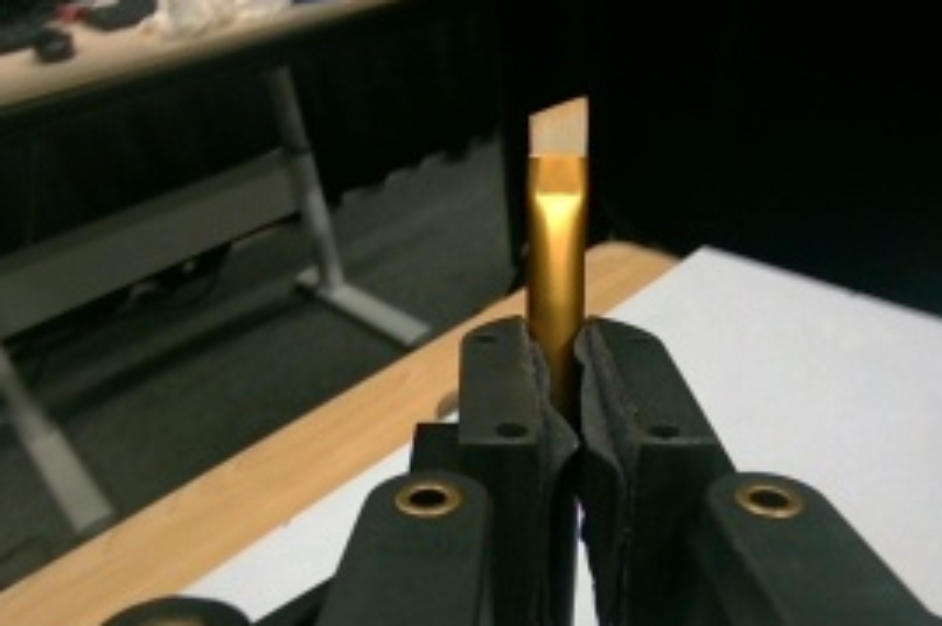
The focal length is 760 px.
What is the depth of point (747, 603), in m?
0.068
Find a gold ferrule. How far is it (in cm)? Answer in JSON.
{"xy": [558, 169], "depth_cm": 9.9}
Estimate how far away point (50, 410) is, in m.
1.725
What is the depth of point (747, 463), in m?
0.423
